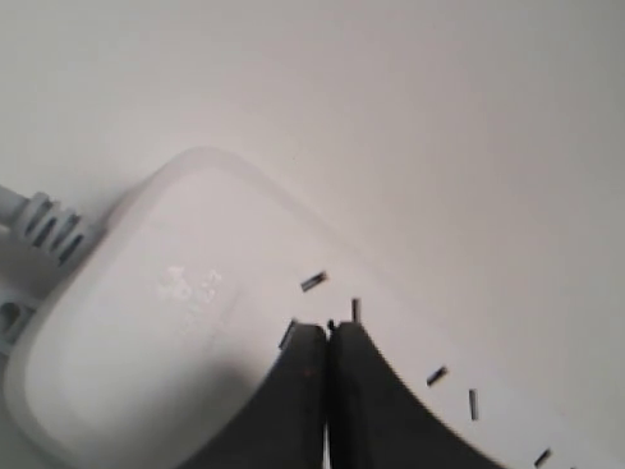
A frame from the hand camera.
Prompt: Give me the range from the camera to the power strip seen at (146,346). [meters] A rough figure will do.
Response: Approximately 0.12m

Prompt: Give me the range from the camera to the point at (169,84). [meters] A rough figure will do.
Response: Approximately 0.17m

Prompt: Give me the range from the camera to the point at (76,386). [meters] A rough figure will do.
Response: Approximately 0.12m

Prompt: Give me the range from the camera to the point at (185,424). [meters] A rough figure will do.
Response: Approximately 0.12m

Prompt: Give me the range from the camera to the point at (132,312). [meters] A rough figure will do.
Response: Approximately 0.12m

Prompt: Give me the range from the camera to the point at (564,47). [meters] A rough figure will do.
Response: Approximately 0.28m

